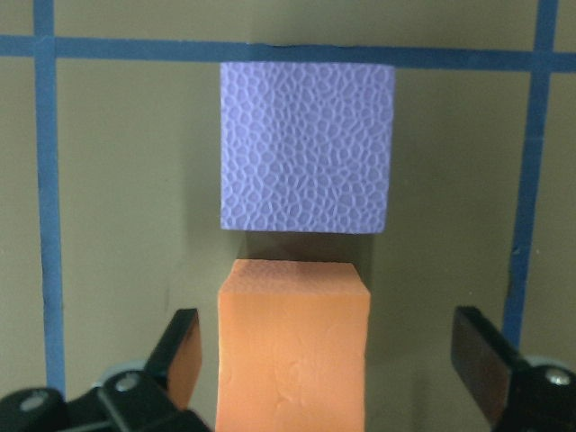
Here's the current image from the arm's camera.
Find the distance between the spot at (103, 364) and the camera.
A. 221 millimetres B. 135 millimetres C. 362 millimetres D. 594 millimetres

A.

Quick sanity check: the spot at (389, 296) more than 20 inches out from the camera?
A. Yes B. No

B.

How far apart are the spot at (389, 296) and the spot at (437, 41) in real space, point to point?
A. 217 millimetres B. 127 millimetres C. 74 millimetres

B.

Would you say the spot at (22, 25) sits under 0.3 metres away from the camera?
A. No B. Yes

B.

